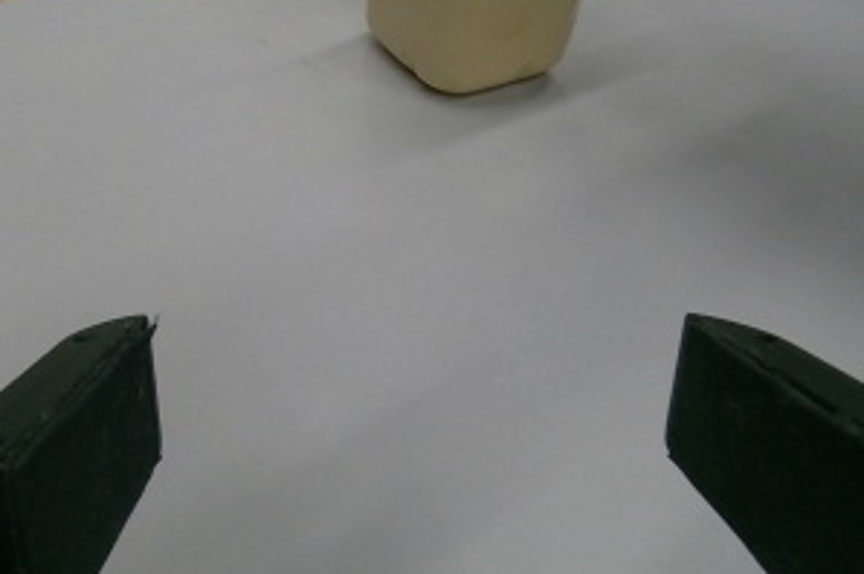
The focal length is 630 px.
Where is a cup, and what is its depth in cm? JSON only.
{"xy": [476, 18], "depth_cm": 26.2}
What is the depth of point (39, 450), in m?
0.07
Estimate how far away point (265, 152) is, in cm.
26.3
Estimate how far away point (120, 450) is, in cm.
8.3
